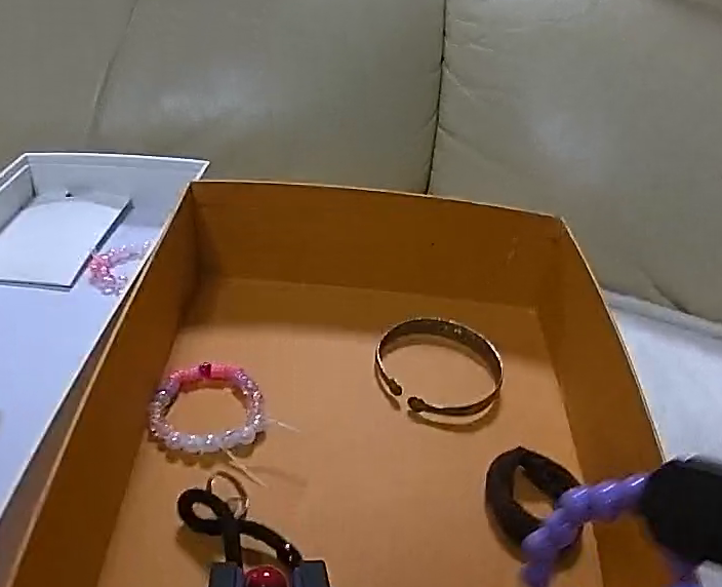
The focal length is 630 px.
**Say which is more distant from the camera: the surface at column 9, row 234 or the surface at column 484, row 458. Answer in JSON.**
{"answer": "surface at column 9, row 234"}

**Depth check: is the surface at column 158, row 415 in front of the surface at column 610, row 504 from the camera's point of view? Answer in JSON.**
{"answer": false}

**Estimate how far from the lens the surface at column 104, row 344 is. Answer in centimeters. Answer in JSON.**
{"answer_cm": 22.2}

**Give me the range from the camera to the surface at column 103, row 388. Answer in centimeters. Answer in JSON.**
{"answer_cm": 20.1}

**What's the depth of the surface at column 429, row 424 in this frame? Answer in centimeters. Answer in JSON.**
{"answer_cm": 27.3}

**how far between the surface at column 429, row 424 and the surface at column 103, row 388
Answer in centimeters. Answer in JSON.**
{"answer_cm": 14.1}

